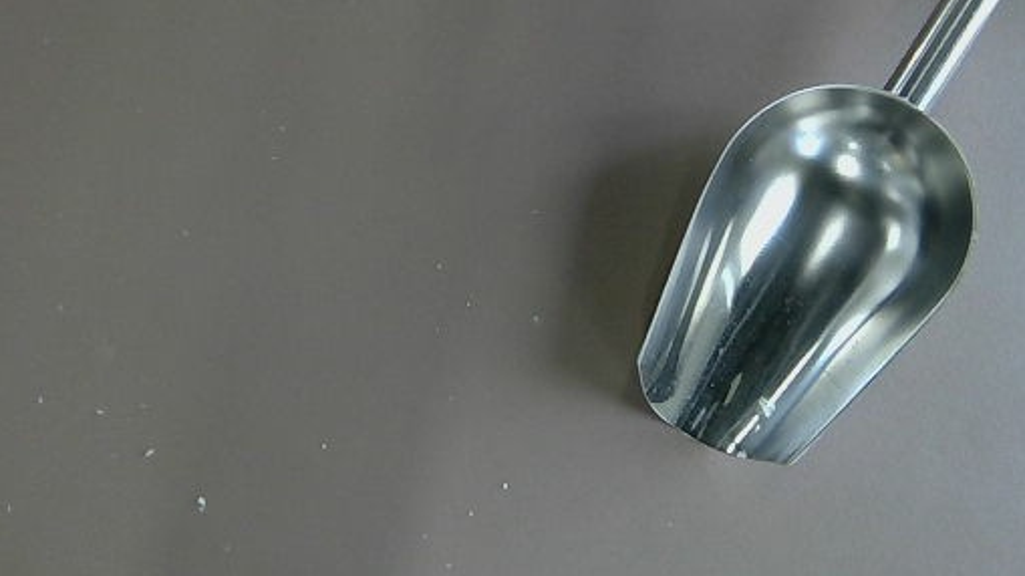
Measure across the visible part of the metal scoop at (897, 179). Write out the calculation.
Actual size ~ 8.5 cm
Opposite edges: (761, 111), (973, 217)
Apparent size = sqrt((973 - 761)**2 + (217 - 111)**2) = 237 px
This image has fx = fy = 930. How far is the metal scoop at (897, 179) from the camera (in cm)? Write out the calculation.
Depth = focal length * actual size / apparent size = 930 * 8.5 / 237 = 33.4 cm
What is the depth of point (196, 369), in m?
0.355
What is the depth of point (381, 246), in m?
0.366
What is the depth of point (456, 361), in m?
0.361
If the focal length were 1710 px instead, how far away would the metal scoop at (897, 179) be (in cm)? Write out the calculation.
Depth = focal length * actual size / apparent size = 1710 * 8.5 / 237 = 61.3 cm
